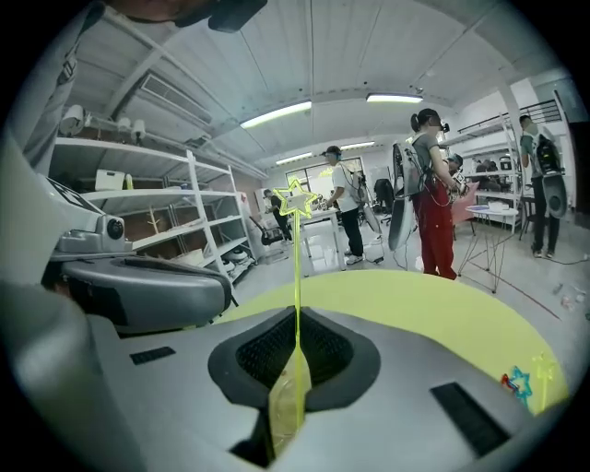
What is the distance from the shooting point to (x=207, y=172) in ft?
6.593

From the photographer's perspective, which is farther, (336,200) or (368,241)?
(368,241)

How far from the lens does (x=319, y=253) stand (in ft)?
9.172

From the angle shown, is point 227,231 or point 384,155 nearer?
point 227,231

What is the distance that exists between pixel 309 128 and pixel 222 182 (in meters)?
2.560

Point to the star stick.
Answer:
[296,263]

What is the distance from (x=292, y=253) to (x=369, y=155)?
192.52 inches

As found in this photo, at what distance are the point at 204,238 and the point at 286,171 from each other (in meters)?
3.606

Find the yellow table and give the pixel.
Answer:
[433, 313]

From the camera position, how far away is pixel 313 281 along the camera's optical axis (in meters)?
0.359

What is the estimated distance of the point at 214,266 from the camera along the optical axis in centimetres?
186.8

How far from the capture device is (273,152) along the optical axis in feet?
13.313

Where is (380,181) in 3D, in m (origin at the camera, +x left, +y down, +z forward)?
(-2.020, -1.384, 2.956)

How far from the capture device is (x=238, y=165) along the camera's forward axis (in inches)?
143.26

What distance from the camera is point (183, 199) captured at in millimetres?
1597

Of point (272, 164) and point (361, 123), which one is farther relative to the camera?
point (272, 164)

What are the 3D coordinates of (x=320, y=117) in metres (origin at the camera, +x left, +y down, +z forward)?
(-0.551, -2.792, 2.626)

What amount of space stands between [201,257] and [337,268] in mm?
1846

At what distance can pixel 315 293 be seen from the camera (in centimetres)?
32.1
